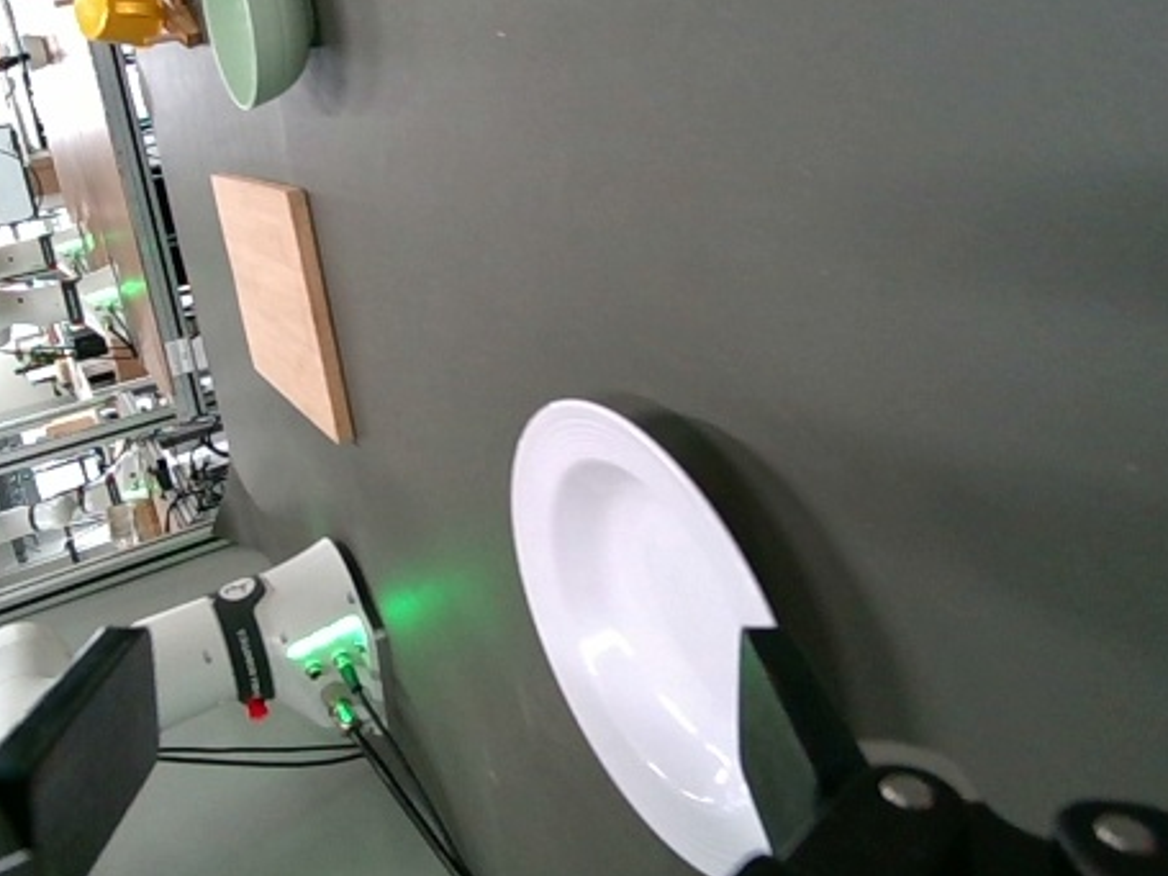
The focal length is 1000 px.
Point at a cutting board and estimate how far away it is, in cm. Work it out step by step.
Pixel: (265, 217)
Opposite edges: (257, 179), (308, 421)
Apparent span = sqrt((308 - 257)^2 + (421 - 179)^2) = 247 px
True span: about 25.1 cm
Depth = focal length * true span / apparent span = 1000 * 25.1 / 247 = 101.6 cm
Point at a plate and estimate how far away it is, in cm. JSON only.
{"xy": [643, 589], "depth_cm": 49.0}
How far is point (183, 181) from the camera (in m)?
1.410
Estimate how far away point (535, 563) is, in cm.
53.7
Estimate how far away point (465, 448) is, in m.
0.677
